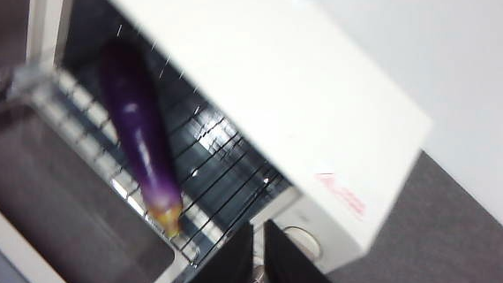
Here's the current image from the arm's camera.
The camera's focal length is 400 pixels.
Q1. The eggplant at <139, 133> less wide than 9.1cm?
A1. yes

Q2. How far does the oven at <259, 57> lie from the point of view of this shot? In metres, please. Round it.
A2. Looks like 0.35m.

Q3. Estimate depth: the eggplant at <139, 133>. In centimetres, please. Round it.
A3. Maybe 35cm.

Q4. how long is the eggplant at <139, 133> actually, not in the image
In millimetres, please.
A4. Maybe 194mm.

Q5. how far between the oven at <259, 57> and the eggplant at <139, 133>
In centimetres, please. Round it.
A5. I get 13cm.

